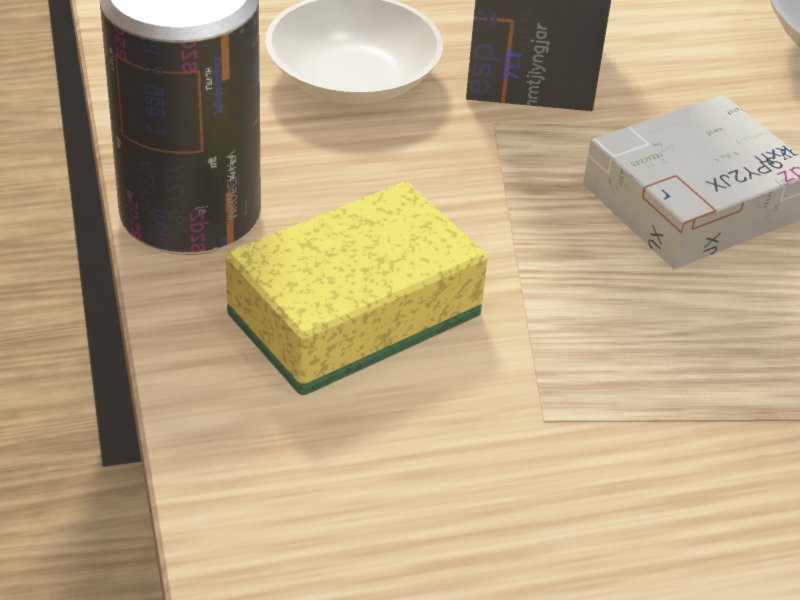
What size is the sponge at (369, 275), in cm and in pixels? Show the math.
True size ≈ 10.3 cm
Edges: (245, 333), (463, 233)
Size in the image = sqrt((463 - 245)^2 + (333 - 233)^2) = 240 px
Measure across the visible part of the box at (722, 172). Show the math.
True size ≈ 9.1 cm
Edges: (612, 211), (791, 149)
Size in the image = sqrt((791 - 612)^2 + (211 - 149)^2) = 189 px
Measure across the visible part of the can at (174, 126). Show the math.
True size ≈ 6.4 cm
Edges: (111, 127), (259, 126)
Size in the image = sqrt((259 - 111)^2 + (127 - 126)^2) = 148 px
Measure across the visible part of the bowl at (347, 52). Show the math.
True size ≈ 8.8 cm
Edges: (269, 52), (441, 52)
Size in the image = 441 - 269 = 172 px
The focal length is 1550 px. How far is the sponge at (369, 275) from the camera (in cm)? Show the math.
Distance from the camera = focal length * true size / size in the image = 1550 * 10.3 / 240 = 66.5 cm
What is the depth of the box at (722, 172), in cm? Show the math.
Distance from the camera = focal length * true size / size in the image = 1550 * 9.1 / 189 = 74.6 cm
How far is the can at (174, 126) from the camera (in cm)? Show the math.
Distance from the camera = focal length * true size / size in the image = 1550 * 6.4 / 148 = 67.0 cm
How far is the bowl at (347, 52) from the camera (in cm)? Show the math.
Distance from the camera = focal length * true size / size in the image = 1550 * 8.8 / 172 = 79.3 cm
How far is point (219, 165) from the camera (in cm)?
67.4
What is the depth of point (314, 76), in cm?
81.1
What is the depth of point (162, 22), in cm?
62.7
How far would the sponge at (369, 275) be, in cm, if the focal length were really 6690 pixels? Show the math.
Distance from the camera = focal length * true size / size in the image = 6690 * 10.3 / 240 = 287.1 cm
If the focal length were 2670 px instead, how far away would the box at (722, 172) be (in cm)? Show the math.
Distance from the camera = focal length * true size / size in the image = 2670 * 9.1 / 189 = 128.6 cm
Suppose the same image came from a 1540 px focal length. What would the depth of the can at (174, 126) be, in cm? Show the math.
Distance from the camera = focal length * true size / size in the image = 1540 * 6.4 / 148 = 66.6 cm
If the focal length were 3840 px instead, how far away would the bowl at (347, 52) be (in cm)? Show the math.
Distance from the camera = focal length * true size / size in the image = 3840 * 8.8 / 172 = 196.5 cm
